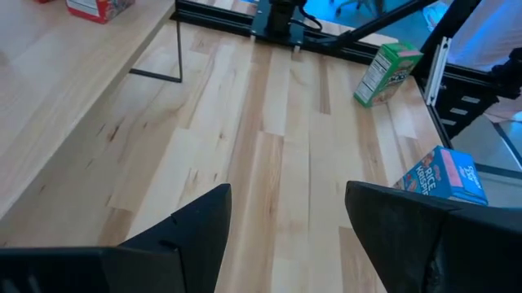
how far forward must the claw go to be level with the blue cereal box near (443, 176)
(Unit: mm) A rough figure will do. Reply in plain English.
Only counting the approach direction, the blue cereal box is forward of the fingertip plane by 181 mm.
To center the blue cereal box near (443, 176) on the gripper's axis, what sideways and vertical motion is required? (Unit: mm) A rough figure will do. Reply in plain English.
In gripper coordinates, pointing the fingers straight at the blue cereal box near (443, 176) calls for a shift of 199 mm right and 79 mm down.
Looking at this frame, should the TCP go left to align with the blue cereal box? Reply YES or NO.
NO
